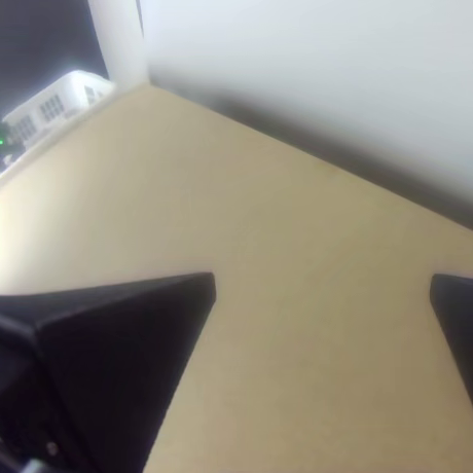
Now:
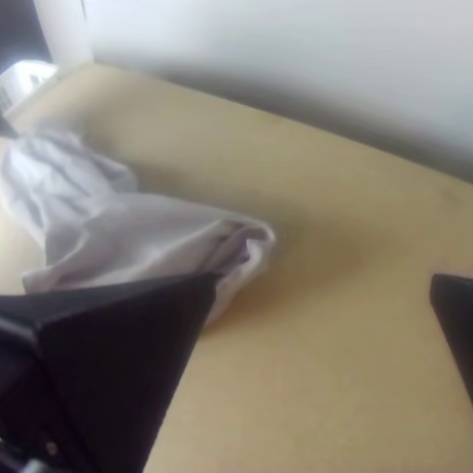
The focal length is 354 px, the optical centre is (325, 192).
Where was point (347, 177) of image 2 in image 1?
[394, 237]
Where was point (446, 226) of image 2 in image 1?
out of view
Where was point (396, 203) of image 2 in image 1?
[438, 267]
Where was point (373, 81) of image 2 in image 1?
[425, 136]
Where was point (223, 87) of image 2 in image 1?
[277, 123]
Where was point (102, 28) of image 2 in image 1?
[158, 46]
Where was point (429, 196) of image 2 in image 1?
[468, 262]
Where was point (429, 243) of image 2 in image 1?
hidden
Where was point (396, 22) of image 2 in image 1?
[452, 82]
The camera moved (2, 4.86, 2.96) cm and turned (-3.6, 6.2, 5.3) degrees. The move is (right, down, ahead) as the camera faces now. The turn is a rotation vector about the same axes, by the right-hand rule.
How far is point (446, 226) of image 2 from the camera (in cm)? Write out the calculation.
In image 1: out of view, so can't triangulate
Estimated depth ≈ 44.5 cm
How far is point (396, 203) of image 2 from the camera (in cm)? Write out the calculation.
In image 1: (438, 267)
Lens distortion: too large to triangulate
Estimated depth ≈ 46.6 cm
